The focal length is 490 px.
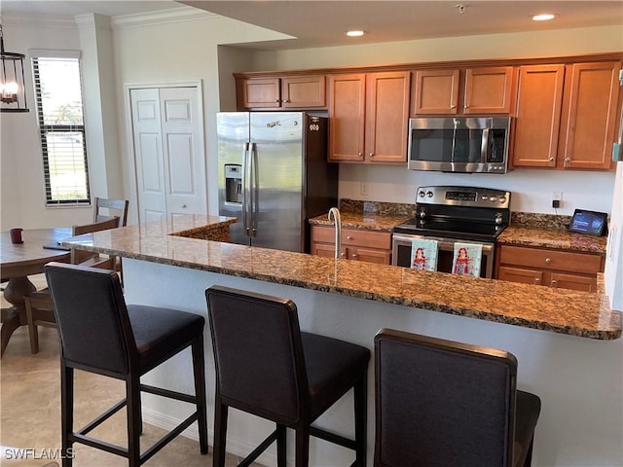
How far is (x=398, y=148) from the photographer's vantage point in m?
4.01

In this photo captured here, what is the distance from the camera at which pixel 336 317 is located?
2.01 m

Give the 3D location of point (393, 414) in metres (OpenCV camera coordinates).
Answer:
(0.22, 0.49, 1.33)

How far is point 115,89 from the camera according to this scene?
17.4 ft

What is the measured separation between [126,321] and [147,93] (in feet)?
12.5

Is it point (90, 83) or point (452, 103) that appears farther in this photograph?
point (90, 83)

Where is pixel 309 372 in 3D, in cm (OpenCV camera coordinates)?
(-1, 48, 170)

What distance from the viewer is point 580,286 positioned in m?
3.31

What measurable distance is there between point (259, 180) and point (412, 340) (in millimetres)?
3160

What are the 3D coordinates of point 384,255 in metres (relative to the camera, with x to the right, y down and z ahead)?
(0.58, 0.17, 3.93)

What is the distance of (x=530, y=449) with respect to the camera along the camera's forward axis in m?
1.58

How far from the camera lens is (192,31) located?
466 cm

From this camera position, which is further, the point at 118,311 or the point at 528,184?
the point at 528,184

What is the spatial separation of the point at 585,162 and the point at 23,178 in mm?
5432

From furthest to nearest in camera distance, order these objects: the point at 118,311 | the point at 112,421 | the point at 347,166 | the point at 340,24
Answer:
the point at 347,166
the point at 340,24
the point at 112,421
the point at 118,311

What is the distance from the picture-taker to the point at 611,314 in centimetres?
150

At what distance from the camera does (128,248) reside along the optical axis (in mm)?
2246

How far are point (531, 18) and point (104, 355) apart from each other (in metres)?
3.21

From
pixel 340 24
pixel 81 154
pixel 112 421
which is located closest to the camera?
pixel 112 421

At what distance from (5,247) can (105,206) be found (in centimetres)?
98

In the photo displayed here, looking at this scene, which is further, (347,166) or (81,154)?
(81,154)

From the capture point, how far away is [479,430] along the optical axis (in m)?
1.22

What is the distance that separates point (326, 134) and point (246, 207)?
94cm
